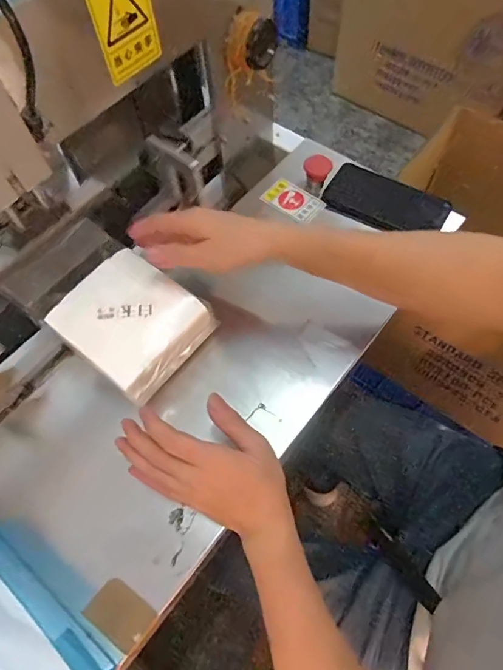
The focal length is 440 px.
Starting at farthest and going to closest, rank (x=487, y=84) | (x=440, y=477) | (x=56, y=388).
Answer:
(x=487, y=84), (x=440, y=477), (x=56, y=388)

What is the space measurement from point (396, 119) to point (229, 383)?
5.692 ft

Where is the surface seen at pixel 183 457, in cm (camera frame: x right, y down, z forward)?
(-5.9, 10.7, 38.2)

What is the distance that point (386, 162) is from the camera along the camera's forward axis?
170.5 cm

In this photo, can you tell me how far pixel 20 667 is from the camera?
367mm

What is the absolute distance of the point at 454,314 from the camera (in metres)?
0.412

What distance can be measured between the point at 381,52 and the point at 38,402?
174.6 cm

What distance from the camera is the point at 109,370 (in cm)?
41.5

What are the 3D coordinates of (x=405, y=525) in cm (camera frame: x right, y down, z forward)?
(20.3, 25.1, 57.5)

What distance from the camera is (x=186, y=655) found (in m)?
0.704

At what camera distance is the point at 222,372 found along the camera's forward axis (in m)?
0.481

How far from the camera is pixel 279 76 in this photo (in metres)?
1.851

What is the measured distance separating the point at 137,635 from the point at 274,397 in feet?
0.819

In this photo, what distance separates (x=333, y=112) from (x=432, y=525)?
64.13 inches

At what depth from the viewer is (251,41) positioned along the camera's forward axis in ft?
1.499

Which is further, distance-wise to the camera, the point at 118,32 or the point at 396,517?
the point at 396,517

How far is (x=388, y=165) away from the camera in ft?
5.599

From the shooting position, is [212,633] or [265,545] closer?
[265,545]

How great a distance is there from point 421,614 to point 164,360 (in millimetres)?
414

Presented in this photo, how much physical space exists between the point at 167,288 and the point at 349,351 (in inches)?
8.40

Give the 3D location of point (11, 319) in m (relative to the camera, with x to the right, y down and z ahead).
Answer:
(-0.276, -0.018, 0.503)

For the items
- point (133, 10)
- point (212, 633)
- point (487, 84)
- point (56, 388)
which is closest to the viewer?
point (133, 10)

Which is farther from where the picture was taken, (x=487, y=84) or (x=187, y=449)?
(x=487, y=84)
